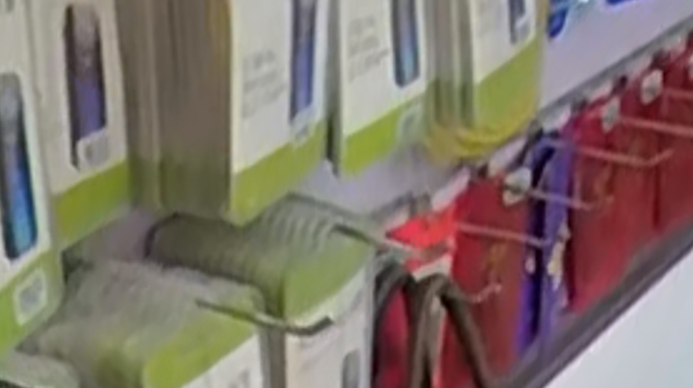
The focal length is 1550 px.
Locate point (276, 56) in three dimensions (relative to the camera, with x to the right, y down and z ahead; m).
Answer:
(-0.031, -0.060, 0.682)

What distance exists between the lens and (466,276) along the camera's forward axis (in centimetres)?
108.8

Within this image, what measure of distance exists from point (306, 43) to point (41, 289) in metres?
0.19

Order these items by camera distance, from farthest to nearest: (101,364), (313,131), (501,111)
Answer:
(501,111), (313,131), (101,364)

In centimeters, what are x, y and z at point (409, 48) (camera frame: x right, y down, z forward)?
(3.1, -7.3, 78.8)

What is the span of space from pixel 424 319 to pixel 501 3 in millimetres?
201

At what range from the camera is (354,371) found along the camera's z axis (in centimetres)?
79.9

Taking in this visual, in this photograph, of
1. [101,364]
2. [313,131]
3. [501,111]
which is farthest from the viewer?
[501,111]

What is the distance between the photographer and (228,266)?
0.73 m

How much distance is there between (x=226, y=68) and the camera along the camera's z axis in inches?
25.35

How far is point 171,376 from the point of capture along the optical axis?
0.67 metres

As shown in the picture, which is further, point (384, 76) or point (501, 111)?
point (501, 111)

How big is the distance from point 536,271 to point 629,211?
19.3 cm

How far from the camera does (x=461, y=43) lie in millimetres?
809

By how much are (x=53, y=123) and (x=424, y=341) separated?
36.7 centimetres

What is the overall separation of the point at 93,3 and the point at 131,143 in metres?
0.07

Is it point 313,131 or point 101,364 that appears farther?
point 313,131

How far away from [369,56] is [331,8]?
47mm

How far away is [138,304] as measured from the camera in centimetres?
66.4

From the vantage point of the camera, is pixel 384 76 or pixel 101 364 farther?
pixel 384 76

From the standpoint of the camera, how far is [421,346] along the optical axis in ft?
3.08

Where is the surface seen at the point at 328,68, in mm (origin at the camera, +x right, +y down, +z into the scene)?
(-8, -58, 725)

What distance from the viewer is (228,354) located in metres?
0.70
